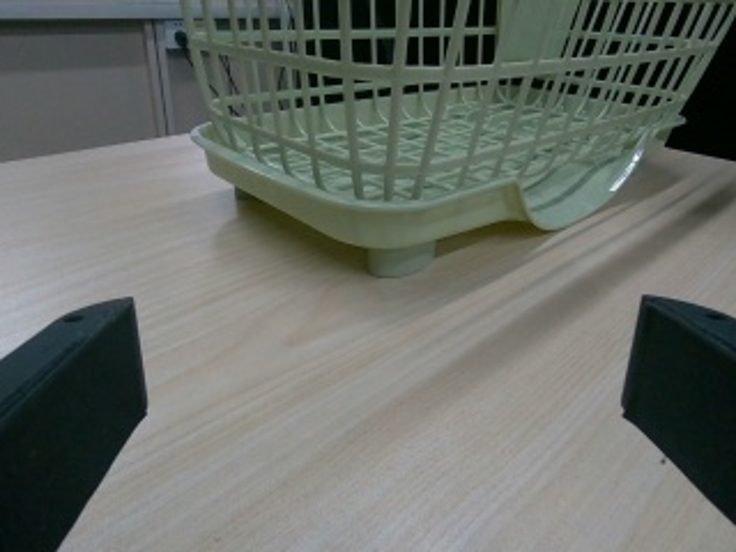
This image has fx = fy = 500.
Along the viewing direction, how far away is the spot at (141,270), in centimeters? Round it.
About 27 centimeters
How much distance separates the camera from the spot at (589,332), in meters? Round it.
About 0.24 meters
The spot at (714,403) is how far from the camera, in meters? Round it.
About 0.07 meters
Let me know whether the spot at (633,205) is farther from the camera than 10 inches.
Yes
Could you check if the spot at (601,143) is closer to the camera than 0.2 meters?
No
